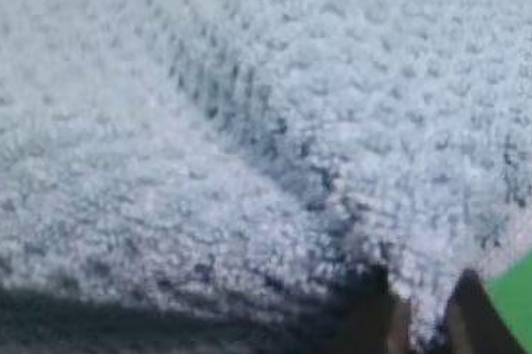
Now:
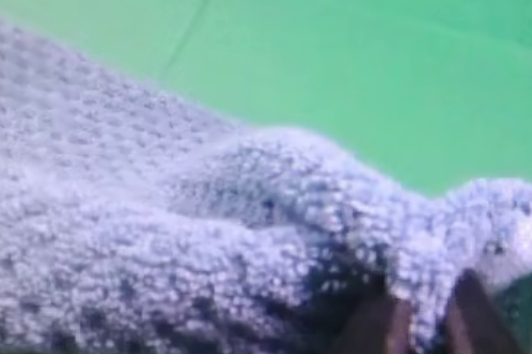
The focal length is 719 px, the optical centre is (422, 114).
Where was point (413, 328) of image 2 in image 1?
moved
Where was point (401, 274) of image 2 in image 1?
moved
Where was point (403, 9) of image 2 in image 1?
out of view
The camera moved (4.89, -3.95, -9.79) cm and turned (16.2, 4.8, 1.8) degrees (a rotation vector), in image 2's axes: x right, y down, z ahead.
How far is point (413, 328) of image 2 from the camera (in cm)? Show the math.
Match in image 1: it moved, so can't triangulate
Depth by eye ~ 10.0 cm
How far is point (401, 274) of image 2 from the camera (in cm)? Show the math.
Match in image 1: it moved, so can't triangulate
Depth by eye ~ 10.8 cm
